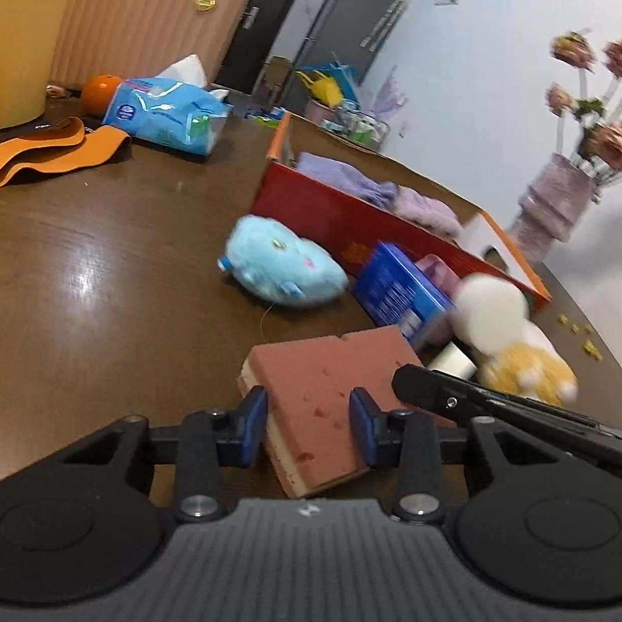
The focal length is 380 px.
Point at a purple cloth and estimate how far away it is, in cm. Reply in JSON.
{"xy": [341, 177], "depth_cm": 42.4}
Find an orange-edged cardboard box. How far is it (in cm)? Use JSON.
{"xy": [316, 211], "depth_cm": 29.3}
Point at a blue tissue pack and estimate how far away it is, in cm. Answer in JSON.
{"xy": [392, 288], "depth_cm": 27.7}
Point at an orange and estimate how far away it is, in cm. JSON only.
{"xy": [98, 92], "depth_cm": 34.6}
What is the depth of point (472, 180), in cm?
123.5
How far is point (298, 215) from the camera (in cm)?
29.7
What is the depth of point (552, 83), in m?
0.891
